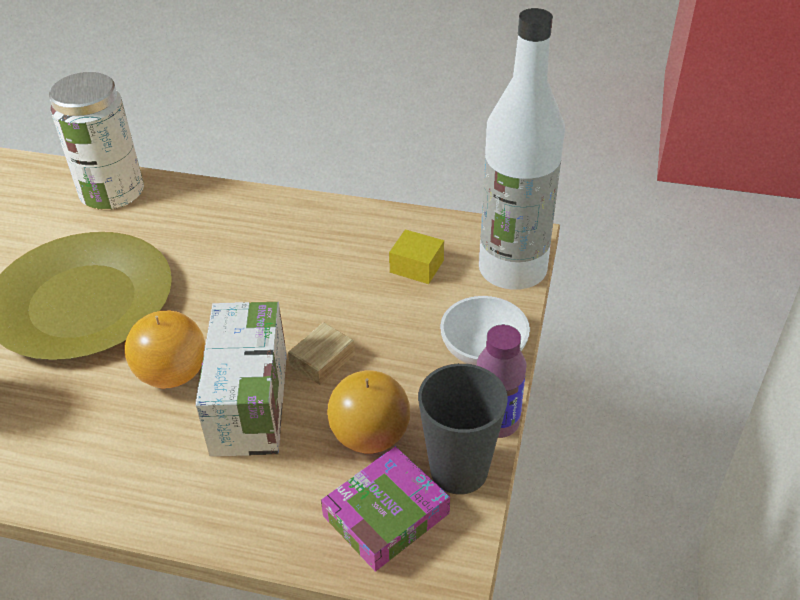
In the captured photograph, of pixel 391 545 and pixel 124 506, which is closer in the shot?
pixel 391 545

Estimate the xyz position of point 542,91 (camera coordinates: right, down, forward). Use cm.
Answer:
(13.3, -19.4, 86.4)

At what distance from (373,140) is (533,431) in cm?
94.7

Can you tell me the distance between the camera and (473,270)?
1034 millimetres

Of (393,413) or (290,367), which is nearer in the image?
(393,413)

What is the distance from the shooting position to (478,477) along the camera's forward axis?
2.656ft

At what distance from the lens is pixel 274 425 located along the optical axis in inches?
32.93

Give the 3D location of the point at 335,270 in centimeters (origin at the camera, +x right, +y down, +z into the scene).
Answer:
(-7.2, -3.3, 103.8)

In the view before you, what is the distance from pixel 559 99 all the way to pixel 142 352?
1759 millimetres

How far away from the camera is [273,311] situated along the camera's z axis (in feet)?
2.906

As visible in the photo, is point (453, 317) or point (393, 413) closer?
point (393, 413)

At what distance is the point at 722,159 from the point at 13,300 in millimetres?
1589

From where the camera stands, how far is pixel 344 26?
8.855ft

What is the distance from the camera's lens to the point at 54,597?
4.698 feet

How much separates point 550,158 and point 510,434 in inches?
10.53

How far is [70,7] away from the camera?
2.813 m

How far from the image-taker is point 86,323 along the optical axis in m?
0.980
